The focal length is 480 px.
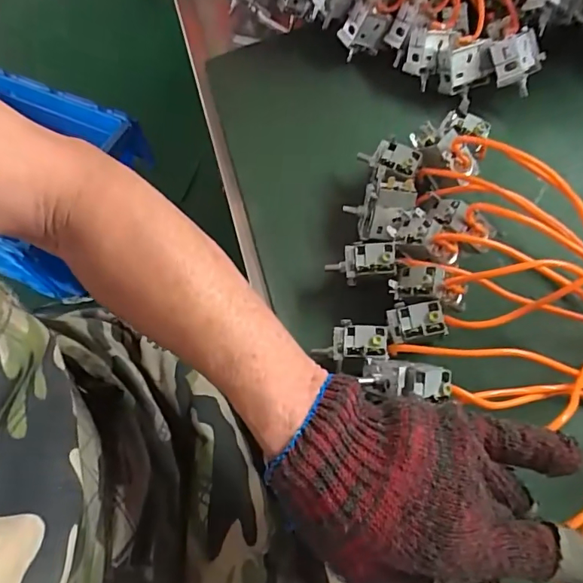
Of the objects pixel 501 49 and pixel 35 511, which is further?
pixel 501 49

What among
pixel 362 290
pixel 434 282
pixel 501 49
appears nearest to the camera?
pixel 434 282

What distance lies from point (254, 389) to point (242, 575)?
0.549 feet

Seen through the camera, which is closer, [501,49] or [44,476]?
[44,476]

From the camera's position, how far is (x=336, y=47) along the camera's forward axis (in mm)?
508

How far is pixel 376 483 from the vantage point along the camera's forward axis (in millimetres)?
242

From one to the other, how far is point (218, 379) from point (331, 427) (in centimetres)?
6.7

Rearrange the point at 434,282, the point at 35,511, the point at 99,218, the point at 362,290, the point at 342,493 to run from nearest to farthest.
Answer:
1. the point at 35,511
2. the point at 342,493
3. the point at 99,218
4. the point at 434,282
5. the point at 362,290

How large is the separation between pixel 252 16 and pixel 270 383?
0.461m

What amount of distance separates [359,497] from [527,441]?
0.333 feet

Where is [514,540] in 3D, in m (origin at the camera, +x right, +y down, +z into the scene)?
(0.110, 0.123, 0.237)

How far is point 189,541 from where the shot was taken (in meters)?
0.354

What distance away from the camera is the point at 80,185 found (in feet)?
0.888

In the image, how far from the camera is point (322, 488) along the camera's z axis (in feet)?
0.803

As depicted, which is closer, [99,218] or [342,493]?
[342,493]

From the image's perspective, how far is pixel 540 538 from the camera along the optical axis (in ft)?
0.785

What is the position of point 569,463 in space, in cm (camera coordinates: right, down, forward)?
(15.5, 9.6, 26.8)

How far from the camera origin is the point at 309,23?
0.530 meters

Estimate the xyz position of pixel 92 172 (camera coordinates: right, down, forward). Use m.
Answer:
(-0.116, -0.070, 0.281)

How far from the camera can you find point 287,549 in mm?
362

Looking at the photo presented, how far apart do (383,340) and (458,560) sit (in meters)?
0.144

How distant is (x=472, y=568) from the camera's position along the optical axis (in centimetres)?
23.0

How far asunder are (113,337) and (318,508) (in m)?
0.284
